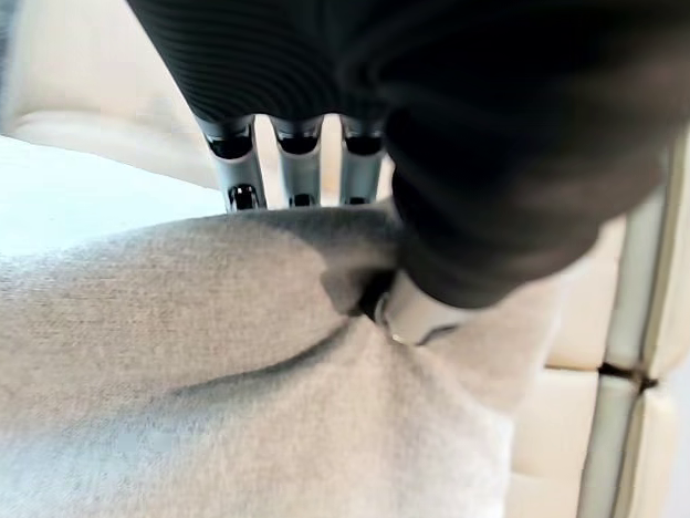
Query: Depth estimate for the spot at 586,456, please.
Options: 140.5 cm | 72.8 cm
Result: 72.8 cm
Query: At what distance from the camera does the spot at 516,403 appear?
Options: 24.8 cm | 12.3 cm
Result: 12.3 cm
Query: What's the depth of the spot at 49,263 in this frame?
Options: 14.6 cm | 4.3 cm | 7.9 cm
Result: 7.9 cm
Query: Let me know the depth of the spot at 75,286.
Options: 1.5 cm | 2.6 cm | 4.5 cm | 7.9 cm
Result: 7.9 cm
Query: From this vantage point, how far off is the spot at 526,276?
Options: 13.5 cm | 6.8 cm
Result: 6.8 cm
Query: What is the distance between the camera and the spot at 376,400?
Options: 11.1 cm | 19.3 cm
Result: 11.1 cm
